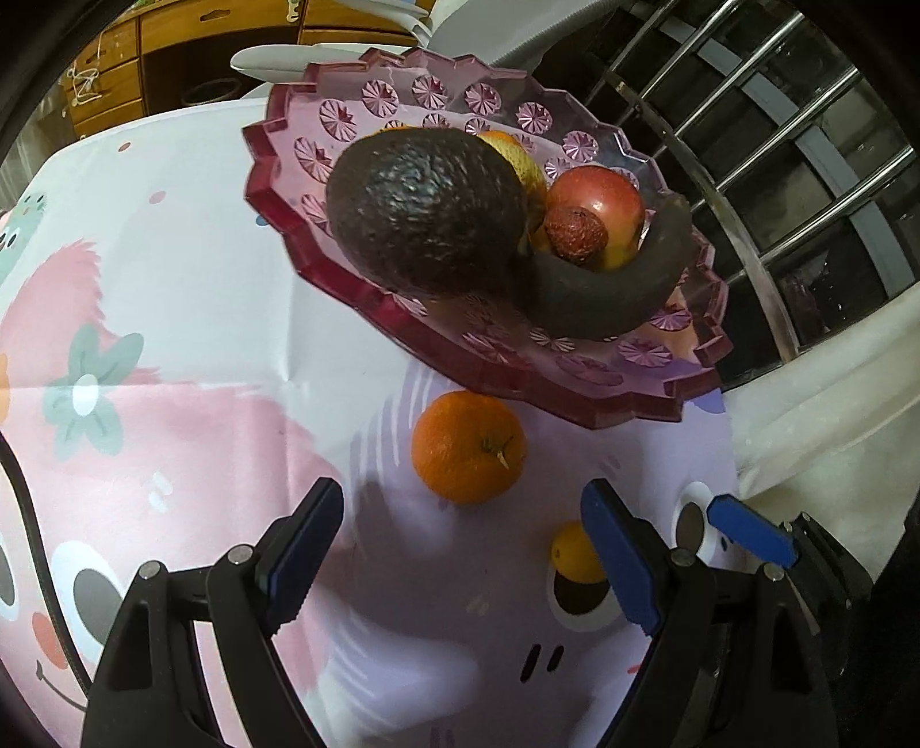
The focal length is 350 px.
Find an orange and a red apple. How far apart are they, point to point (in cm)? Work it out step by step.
Orange: at (467, 437), depth ~ 12.3 cm
Red apple: at (602, 190), depth ~ 15.5 cm
Gap in the image plane ~ 14.2 cm
Depth gap = 15.5 - 12.3 = 3.2 cm
Distance = sqrt(gap in the image plane**2 + depth gap**2) = sqrt(14.2**2 + 3.2**2) = 14.6 cm
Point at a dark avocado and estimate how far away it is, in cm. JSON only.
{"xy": [426, 211], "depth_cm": 8.1}
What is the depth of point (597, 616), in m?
0.152
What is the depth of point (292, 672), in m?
0.100
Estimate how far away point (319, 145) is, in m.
0.131
